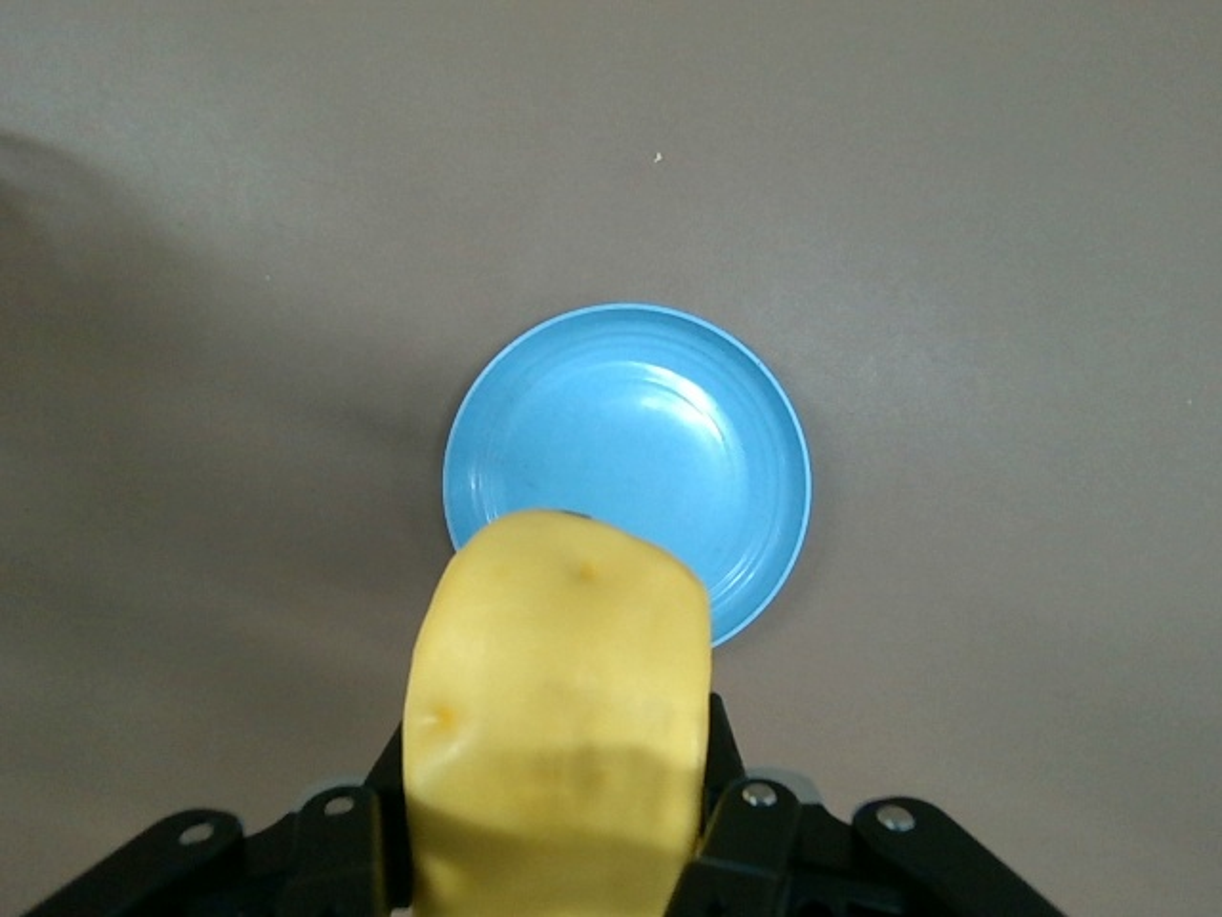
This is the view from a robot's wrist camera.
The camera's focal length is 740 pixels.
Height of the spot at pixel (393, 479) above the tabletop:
0.000 m
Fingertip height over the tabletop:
0.238 m
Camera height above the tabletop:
0.394 m
